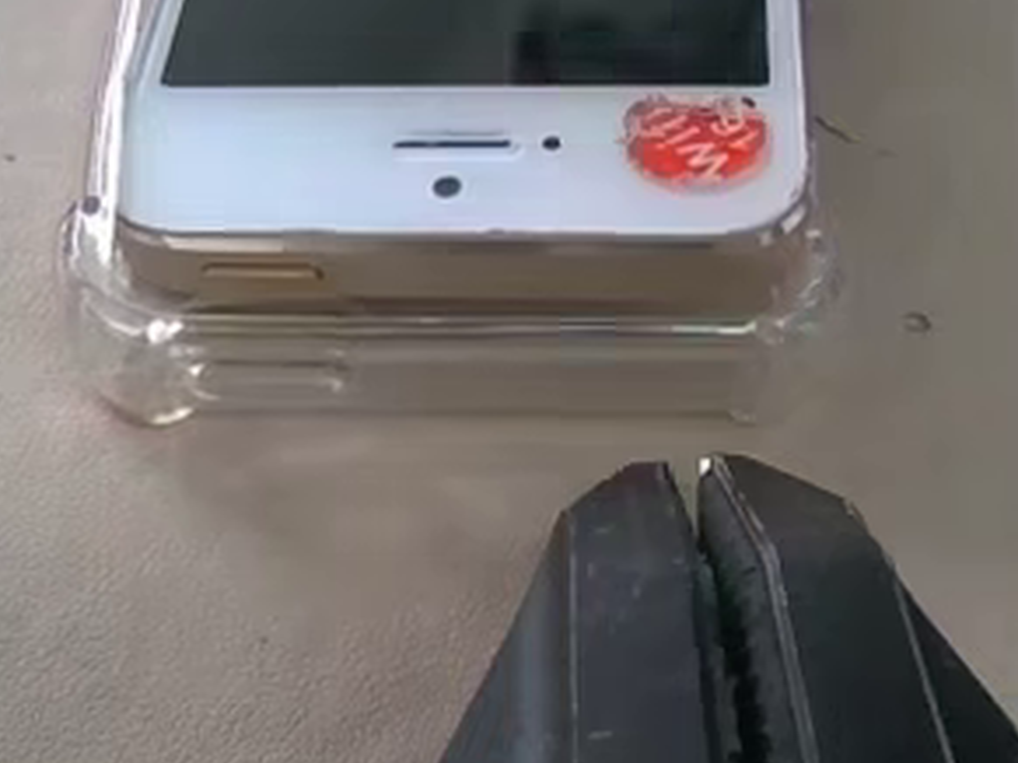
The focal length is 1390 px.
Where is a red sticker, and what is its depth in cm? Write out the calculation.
Location: (694, 145)
Endpoints: (627, 143), (767, 143)
Size in the image = 767 - 627 = 140 px
Physical size ≈ 1.1 cm
Distance from the camera = focal length * physical size / size in the image = 1390 * 1.1 / 140 = 10.9 cm
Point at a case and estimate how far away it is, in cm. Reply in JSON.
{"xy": [166, 355], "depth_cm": 10.7}
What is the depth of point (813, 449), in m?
0.11
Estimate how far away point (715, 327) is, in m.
0.11
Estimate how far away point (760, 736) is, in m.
0.07
